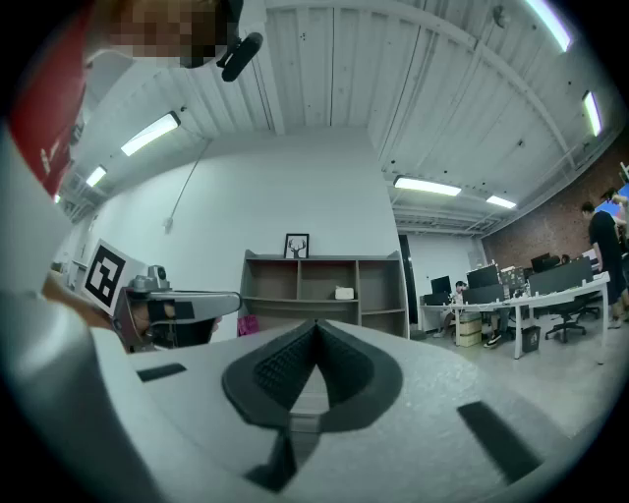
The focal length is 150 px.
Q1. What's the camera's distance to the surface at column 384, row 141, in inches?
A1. Estimated at 63.6 inches.

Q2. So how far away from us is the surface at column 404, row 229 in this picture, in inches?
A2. The depth is 140.1 inches.

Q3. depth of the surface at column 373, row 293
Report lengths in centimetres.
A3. Approximately 84.0 centimetres.

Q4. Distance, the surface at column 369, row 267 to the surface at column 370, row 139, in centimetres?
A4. About 143.8 centimetres apart.

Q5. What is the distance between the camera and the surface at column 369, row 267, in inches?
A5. About 35.1 inches from the camera.

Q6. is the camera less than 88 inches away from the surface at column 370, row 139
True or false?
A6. true

